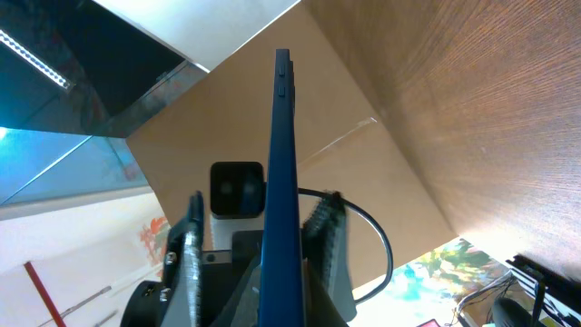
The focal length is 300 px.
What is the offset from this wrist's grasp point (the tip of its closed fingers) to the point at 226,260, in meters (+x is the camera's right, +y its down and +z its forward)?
(-0.042, 0.032, 0.107)

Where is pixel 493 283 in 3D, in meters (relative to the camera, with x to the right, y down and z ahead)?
(1.537, 0.906, 2.184)

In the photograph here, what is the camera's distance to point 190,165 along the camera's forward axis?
3.241 feet

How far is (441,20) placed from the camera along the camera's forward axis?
286mm

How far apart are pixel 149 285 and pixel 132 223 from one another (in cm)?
277.6

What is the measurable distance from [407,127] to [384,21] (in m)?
0.27

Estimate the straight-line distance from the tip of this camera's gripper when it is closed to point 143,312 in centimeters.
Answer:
19.2

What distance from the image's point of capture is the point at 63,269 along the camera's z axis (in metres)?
2.20

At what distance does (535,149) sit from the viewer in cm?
26.8

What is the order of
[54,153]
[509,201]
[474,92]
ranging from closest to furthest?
[474,92], [509,201], [54,153]

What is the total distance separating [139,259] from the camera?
105.21 inches

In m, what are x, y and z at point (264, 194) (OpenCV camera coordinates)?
(-0.019, 0.026, 0.237)

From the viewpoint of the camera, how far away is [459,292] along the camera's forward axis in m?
2.26

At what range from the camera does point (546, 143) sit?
248 millimetres

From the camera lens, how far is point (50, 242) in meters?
2.02

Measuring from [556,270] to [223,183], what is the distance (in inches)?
16.91

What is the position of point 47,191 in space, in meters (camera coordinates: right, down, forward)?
(-1.253, 0.148, 1.520)

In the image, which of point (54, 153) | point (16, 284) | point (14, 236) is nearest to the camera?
point (54, 153)

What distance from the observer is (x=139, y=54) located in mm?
905

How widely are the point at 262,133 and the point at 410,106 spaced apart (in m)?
0.49

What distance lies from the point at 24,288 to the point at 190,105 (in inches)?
80.78

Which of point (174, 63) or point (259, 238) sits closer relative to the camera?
point (259, 238)

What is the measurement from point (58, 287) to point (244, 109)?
223.0 centimetres

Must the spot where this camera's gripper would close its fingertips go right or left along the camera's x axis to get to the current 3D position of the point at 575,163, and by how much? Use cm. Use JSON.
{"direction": "right", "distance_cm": 22.9}

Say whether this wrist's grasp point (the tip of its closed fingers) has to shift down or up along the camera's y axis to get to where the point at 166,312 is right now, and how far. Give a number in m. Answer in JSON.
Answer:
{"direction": "down", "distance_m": 0.040}

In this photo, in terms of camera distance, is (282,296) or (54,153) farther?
(54,153)

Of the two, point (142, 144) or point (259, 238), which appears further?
point (142, 144)
